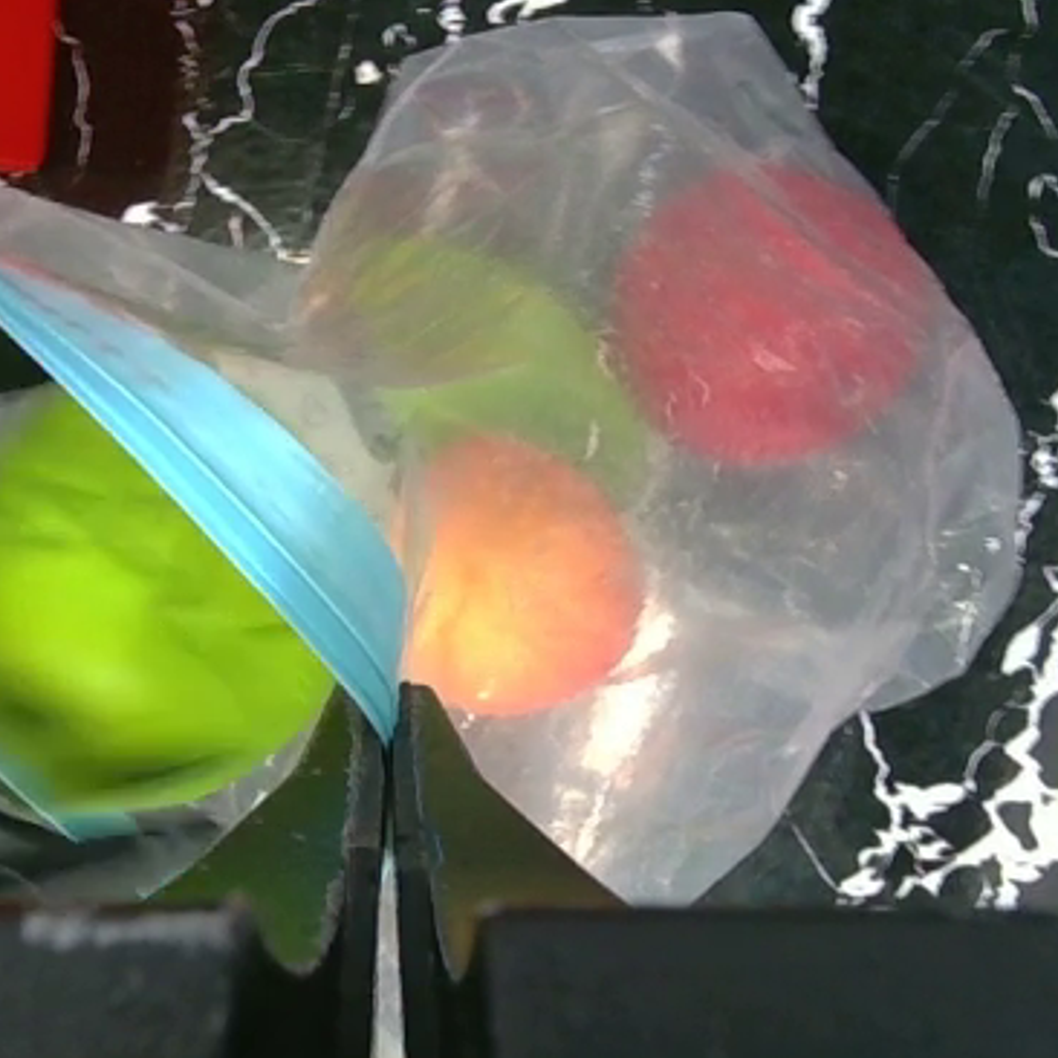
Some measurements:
The red apple near column 764, row 319 less wide than 1 inch? no
Give me the depth of the red apple near column 764, row 319. Answer in a sentence. The red apple near column 764, row 319 sits about 12.9 inches away.
